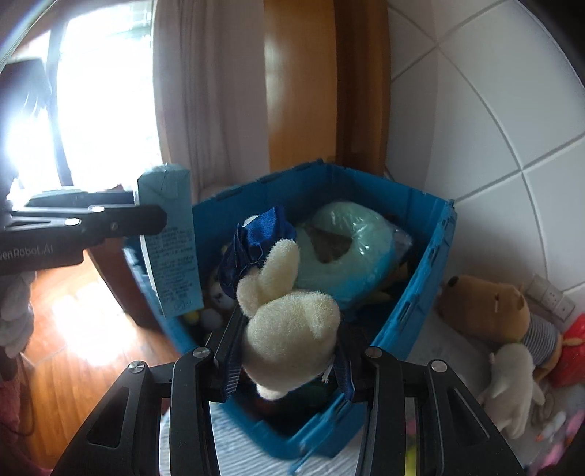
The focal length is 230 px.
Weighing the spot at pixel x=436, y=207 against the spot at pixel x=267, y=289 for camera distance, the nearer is the spot at pixel x=267, y=289.
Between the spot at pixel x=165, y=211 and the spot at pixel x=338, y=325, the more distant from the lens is the spot at pixel x=165, y=211.
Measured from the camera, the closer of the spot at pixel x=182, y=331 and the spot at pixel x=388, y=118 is the spot at pixel x=182, y=331.
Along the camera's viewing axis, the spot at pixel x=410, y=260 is 55.9 centimetres out.
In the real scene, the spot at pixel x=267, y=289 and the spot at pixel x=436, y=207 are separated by 53.4 centimetres, point to point.
